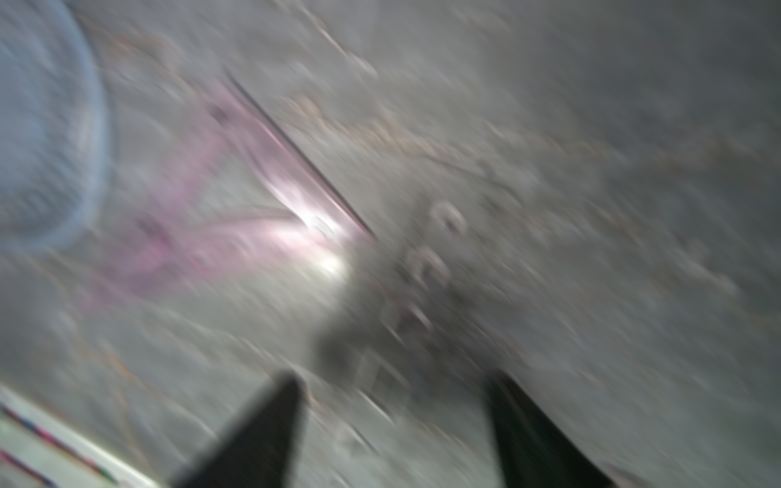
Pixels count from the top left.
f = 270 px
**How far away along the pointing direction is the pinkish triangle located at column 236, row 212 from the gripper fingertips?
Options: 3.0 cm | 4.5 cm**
3.0 cm

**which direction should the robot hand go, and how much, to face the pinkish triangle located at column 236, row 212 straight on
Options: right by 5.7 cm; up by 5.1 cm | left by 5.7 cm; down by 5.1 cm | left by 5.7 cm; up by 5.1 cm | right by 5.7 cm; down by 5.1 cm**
left by 5.7 cm; up by 5.1 cm

